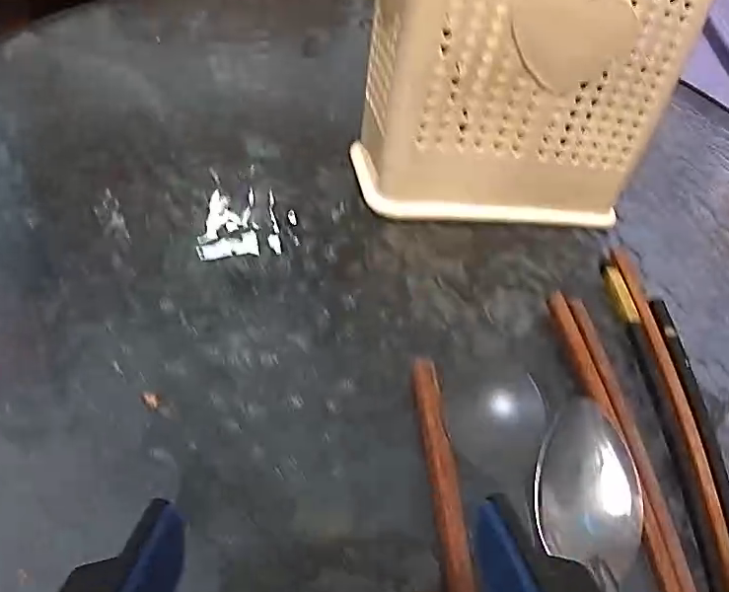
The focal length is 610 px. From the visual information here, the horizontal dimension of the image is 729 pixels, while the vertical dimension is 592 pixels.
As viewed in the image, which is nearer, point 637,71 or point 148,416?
point 148,416

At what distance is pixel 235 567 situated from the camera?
0.148 m

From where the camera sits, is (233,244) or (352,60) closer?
(233,244)

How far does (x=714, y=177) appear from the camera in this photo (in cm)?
38.3

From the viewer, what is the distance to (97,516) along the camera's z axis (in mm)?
151

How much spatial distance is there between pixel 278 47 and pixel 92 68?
0.133m

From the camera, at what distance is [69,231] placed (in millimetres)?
236

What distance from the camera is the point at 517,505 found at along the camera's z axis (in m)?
0.174

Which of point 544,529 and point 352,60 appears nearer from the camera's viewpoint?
point 544,529

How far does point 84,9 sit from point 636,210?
18.32 inches

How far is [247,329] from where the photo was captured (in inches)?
8.27

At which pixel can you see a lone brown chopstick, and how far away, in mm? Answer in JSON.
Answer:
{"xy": [458, 574], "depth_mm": 152}

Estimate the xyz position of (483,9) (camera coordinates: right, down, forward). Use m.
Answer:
(0.045, -0.106, 0.203)

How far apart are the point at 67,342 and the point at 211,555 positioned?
0.308 ft

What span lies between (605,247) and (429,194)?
0.095 m

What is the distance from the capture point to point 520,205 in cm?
28.0

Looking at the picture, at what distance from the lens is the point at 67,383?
181mm

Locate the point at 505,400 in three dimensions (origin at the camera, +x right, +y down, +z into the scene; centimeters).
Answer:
(4.9, 3.5, 20.4)
